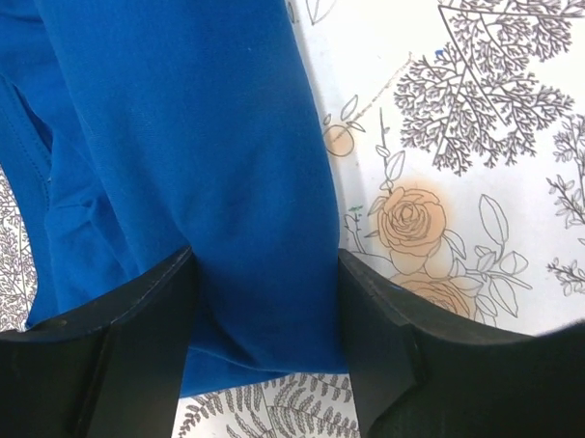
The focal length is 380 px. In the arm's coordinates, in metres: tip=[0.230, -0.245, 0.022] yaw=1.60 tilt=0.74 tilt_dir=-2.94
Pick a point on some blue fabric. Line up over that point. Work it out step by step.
Blue fabric: at (161, 122)
Where the gripper would land: (265, 255)
Error right in the image ≈ -0.033 m
Error up in the image ≈ 0.050 m
Image right, in the arm's axes = (cos(yaw), sin(yaw)) = (cos(1.60), sin(1.60)) = (-0.029, 1.000)
Image up, in the arm's axes = (-sin(yaw), cos(yaw)) = (-1.000, -0.029)
Move = error right * image right + error up * image up = -0.033 * (-0.029, 1.000) + 0.050 * (-1.000, -0.029) = (-0.049, -0.034) m
Goal = tip + move = (0.230, -0.245) + (-0.049, -0.034) = (0.181, -0.279) m
Distance to move = sqrt((-0.049)^2 + (-0.034)^2) = 0.060 m
Lined up already (within 0.02 m)? 0.060 >= 0.02, so no
